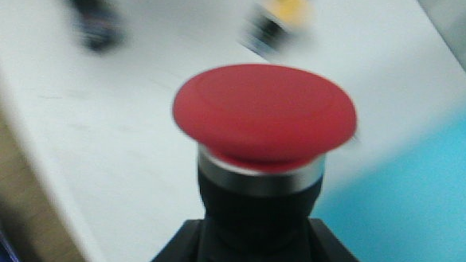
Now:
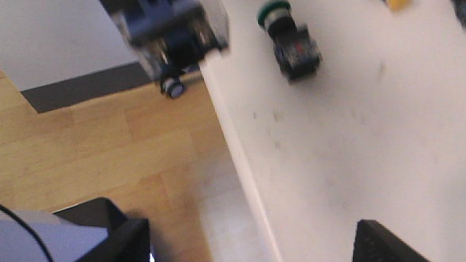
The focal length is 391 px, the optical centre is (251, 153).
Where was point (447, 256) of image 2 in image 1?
hidden
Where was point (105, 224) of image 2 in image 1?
out of view
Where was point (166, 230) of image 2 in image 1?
[14, 195]
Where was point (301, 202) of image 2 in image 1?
[125, 189]
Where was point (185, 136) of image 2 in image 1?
hidden
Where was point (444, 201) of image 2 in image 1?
hidden
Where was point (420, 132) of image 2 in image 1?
hidden
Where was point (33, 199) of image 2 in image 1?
out of view
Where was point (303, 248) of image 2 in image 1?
[128, 234]
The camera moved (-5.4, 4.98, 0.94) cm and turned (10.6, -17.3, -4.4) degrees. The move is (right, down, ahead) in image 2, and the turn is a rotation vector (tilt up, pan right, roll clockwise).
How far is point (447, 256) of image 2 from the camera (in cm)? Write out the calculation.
Same point in image 1: hidden, so can't triangulate
Depth by eye: about 33.6 cm
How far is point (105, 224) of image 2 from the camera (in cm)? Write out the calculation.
Same point in image 1: out of view, so can't triangulate
Depth by eye: about 85.7 cm
